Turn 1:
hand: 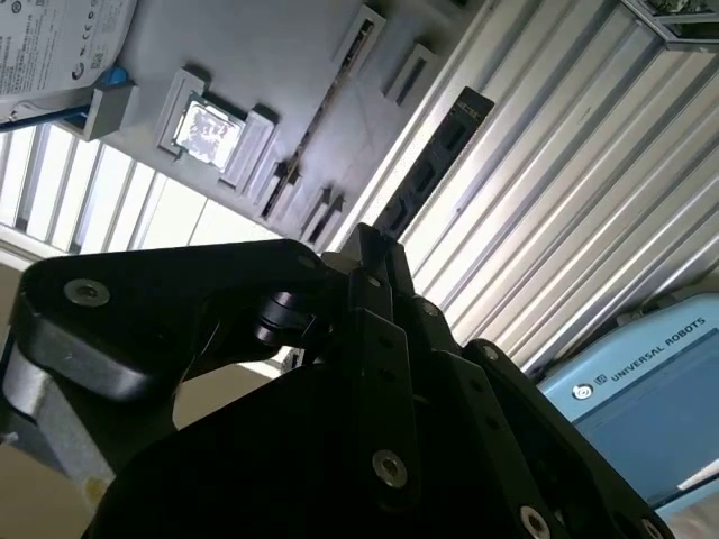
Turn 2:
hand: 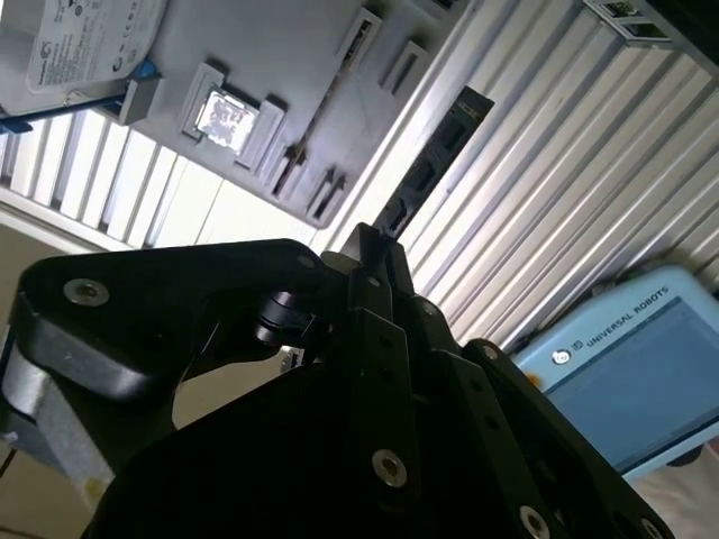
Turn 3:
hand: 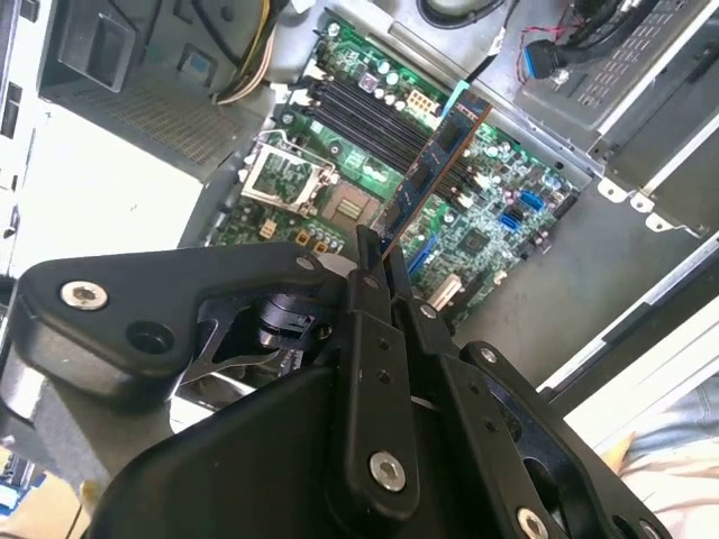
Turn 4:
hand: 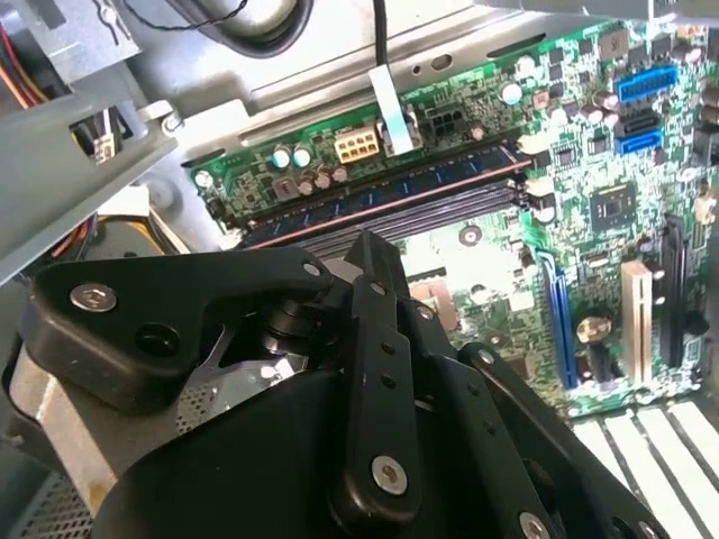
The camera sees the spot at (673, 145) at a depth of 0.205 m.
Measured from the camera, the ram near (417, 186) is 0.190 m away.
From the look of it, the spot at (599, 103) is 0.192 m from the camera.
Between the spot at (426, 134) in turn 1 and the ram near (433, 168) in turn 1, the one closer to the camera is the ram near (433, 168) in turn 1.
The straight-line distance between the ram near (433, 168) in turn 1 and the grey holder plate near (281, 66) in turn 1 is 0.175 m.
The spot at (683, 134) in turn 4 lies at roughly 0.202 m from the camera.
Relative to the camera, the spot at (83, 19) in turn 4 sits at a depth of 0.146 m.
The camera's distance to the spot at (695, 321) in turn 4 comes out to 0.254 m.
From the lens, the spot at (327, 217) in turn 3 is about 0.384 m away.
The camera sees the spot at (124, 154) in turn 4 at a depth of 0.179 m.
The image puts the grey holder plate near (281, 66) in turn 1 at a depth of 0.271 m.
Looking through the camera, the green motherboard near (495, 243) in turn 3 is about 0.396 m away.
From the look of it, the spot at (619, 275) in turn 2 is 0.397 m from the camera.
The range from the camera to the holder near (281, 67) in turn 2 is 0.311 m.
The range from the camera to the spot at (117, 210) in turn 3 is 0.234 m.
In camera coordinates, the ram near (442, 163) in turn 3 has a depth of 0.140 m.
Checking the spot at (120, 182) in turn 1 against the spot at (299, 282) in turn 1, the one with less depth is the spot at (299, 282) in turn 1.
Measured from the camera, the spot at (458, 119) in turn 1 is 0.134 m away.
